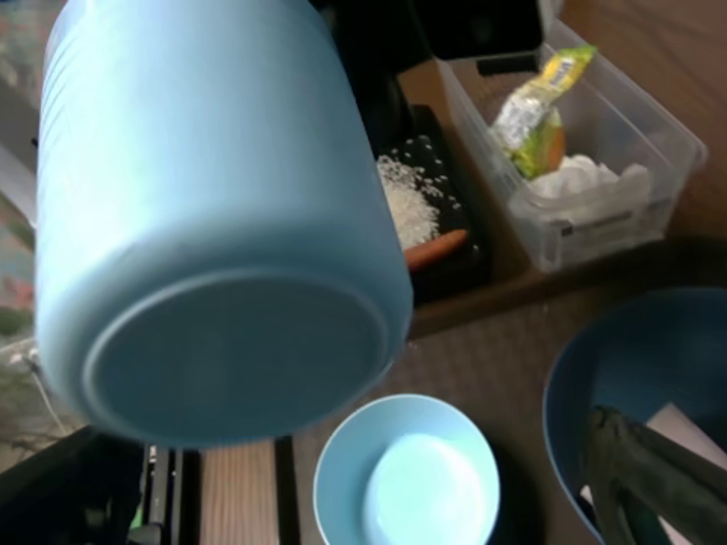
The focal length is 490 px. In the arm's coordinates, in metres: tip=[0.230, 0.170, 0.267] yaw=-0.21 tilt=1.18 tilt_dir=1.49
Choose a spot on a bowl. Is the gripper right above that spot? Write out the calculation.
Bowl: at (405, 417)
Spot straight below the gripper: (350, 450)
Gap right in the picture ≈ -0.035 m (as if seen from straight overhead; perspective puts the point's pixel right of the landing spot)
Gap up in the picture ≈ 0.124 m
Picture right, in the arm's axes = (cos(yaw), sin(yaw)) = (cos(-0.21), sin(-0.21)) = (0.978, -0.208)
Picture up, in the arm's axes = (-sin(yaw), cos(yaw)) = (0.208, 0.978)
Move = gap right × picture right + gap up × picture up = -0.035 × (0.978, -0.208) + 0.124 × (0.208, 0.978) = (-0.008, 0.129) m
Target = tip + move = (0.230, 0.170) + (-0.008, 0.129) = (0.222, 0.299) m
Length of the move = √((-0.008)² + 0.129²) = 0.129 m
Lined up (within 0.02 m)? 0.129 ≥ 0.02, so no
